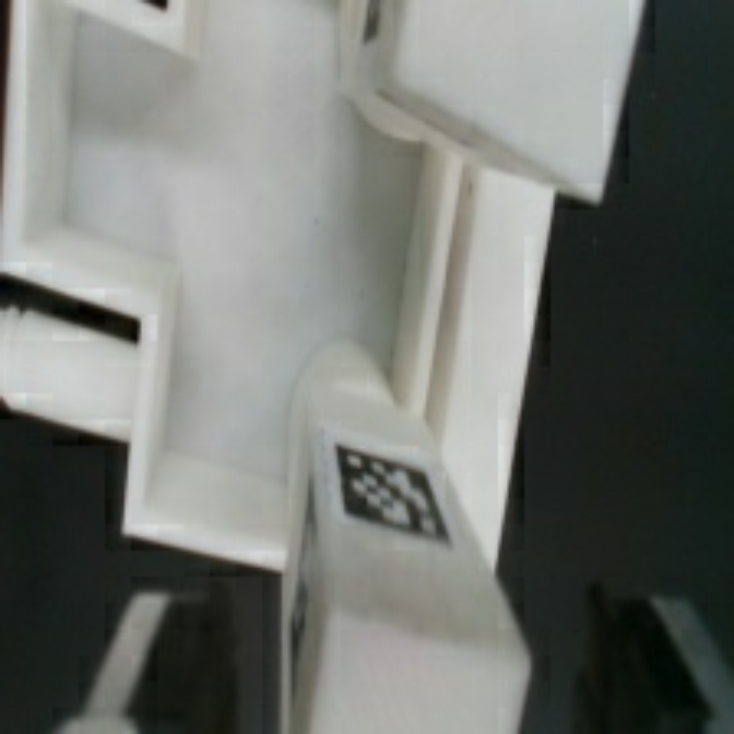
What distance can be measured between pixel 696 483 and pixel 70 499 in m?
0.210

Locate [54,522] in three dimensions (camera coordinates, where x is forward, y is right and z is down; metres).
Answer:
(0.154, -0.094, 0.027)

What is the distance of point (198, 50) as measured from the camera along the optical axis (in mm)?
136

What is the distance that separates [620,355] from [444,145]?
9.2 centimetres

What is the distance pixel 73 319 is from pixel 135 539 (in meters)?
0.041

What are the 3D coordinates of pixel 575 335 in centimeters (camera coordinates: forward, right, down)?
(17.3, 6.7, -0.5)

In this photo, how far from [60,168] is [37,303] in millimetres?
23

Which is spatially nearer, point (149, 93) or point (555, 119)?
point (555, 119)

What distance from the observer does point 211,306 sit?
0.497 feet

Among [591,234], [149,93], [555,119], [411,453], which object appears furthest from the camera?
[591,234]

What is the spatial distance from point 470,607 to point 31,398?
114 millimetres

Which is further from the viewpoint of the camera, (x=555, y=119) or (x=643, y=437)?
(x=643, y=437)

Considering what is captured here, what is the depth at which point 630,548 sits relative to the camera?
0.619 ft

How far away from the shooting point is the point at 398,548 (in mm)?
86

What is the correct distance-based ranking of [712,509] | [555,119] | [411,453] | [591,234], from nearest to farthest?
[555,119] < [411,453] < [591,234] < [712,509]

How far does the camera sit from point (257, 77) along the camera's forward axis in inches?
5.69

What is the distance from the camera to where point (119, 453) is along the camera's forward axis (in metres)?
0.154

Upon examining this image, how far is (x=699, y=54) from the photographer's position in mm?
166

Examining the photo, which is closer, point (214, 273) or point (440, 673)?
point (440, 673)

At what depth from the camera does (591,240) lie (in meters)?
0.169

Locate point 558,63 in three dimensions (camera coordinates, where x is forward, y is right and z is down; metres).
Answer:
(0.068, 0.024, -0.022)

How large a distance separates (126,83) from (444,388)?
97mm

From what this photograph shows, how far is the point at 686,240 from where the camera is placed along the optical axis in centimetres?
17.5
